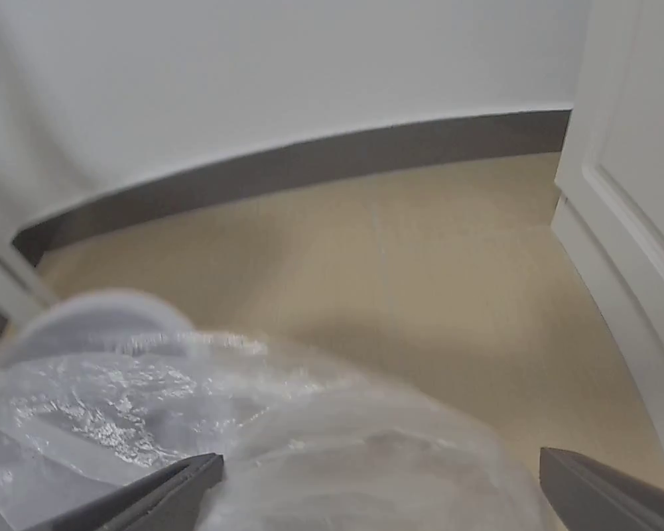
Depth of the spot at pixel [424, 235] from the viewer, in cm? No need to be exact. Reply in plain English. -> I'd say 50 centimetres.
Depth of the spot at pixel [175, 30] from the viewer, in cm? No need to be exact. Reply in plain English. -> I'd say 43 centimetres.
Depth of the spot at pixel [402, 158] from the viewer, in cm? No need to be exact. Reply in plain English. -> I'd say 60 centimetres.
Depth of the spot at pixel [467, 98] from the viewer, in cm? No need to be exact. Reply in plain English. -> I'd say 52 centimetres.
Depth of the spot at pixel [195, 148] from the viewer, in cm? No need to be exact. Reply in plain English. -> I'd say 58 centimetres.
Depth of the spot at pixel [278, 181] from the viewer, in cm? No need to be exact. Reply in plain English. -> I'd say 63 centimetres.
